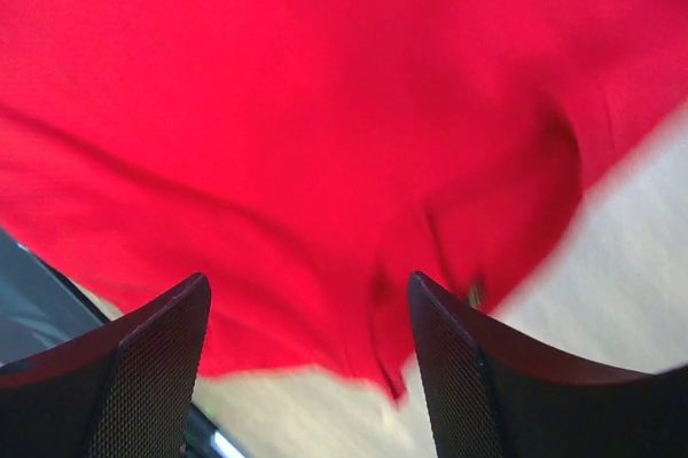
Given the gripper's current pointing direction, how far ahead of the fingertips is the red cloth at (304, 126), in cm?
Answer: 11.5 cm
